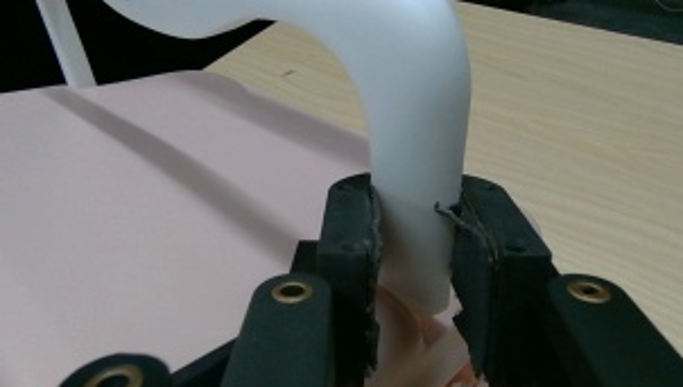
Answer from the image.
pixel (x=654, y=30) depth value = 151.7 cm
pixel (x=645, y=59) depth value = 44.8 cm
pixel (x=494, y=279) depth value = 7.0 cm
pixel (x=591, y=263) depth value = 31.5 cm
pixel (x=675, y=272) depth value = 29.9 cm
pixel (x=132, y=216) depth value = 13.4 cm
